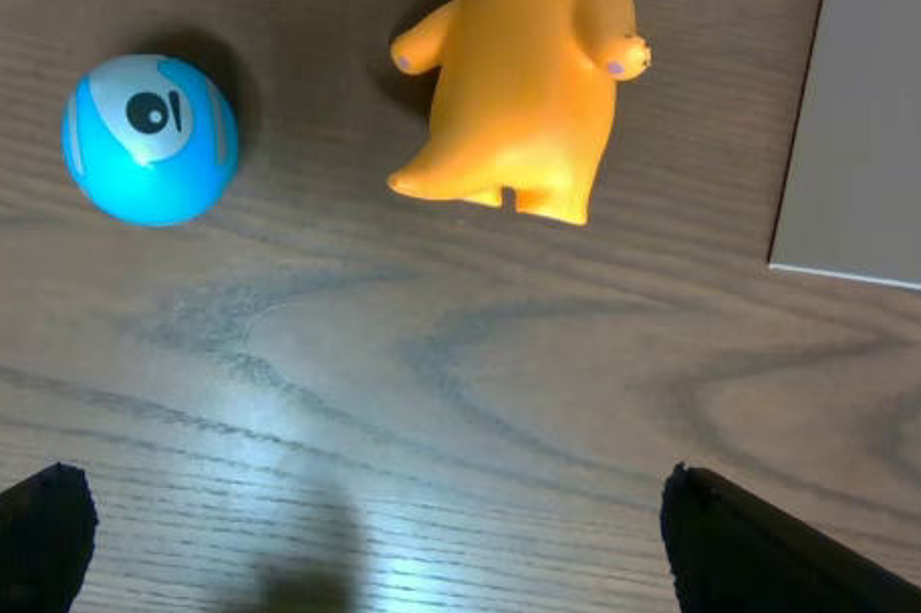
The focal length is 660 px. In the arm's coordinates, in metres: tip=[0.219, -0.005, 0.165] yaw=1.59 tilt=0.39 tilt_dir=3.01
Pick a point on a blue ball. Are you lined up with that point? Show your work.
Blue ball: pixel (150, 121)
Where the gripper would land: (342, 321)
Gap right in the image ≈ -0.062 m
Gap up in the image ≈ 0.071 m
Image right, in the arm's axes = (cos(yaw), sin(yaw)) = (cos(1.59), sin(1.59)) = (-0.019, 1.000)
Image up, in the arm's axes = (-sin(yaw), cos(yaw)) = (-1.000, -0.019)
Move = gap right · image right + gap up · image up = -0.062 · (-0.019, 1.000) + 0.071 · (-1.000, -0.019) = (-0.070, -0.063) m
Target = tip + move = (0.219, -0.005) + (-0.070, -0.063) = (0.149, -0.068) m
Length of the move = √((-0.070)² + (-0.063)²) = 0.094 m
Lined up (within 0.02 m)? 0.094 ≥ 0.02, so no
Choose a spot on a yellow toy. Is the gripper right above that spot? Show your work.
Yellow toy: pixel (535, 45)
Where the gripper would land: (342, 321)
Gap right in the image ≈ 0.058 m
Gap up in the image ≈ 0.097 m
Image right, in the arm's axes = (cos(yaw), sin(yaw)) = (cos(1.59), sin(1.59)) = (-0.019, 1.000)
Image up, in the arm's axes = (-sin(yaw), cos(yaw)) = (-1.000, -0.019)
Move = gap right · image right + gap up · image up = 0.058 · (-0.019, 1.000) + 0.097 · (-1.000, -0.019) = (-0.098, 0.056) m
Target = tip + move = (0.219, -0.005) + (-0.098, 0.056) = (0.121, 0.051) m
Length of the move = √((-0.098)² + 0.056²) = 0.113 m
Lined up (within 0.02 m)? 0.113 ≥ 0.02, so no
